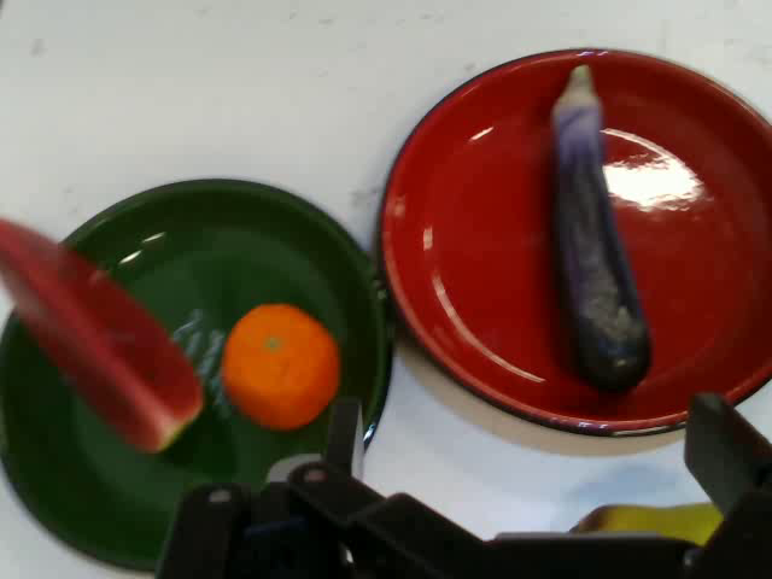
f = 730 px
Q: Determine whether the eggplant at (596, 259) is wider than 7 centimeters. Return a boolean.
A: False
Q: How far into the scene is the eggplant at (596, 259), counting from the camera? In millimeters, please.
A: 396 millimeters.
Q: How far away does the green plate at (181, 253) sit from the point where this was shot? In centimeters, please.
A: 45.7 centimeters.
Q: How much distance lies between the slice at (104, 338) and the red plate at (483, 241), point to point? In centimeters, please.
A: 22.2 centimeters.
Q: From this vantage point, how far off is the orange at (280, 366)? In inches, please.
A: 14.9 inches.
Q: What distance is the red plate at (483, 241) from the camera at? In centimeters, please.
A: 44.6 centimeters.
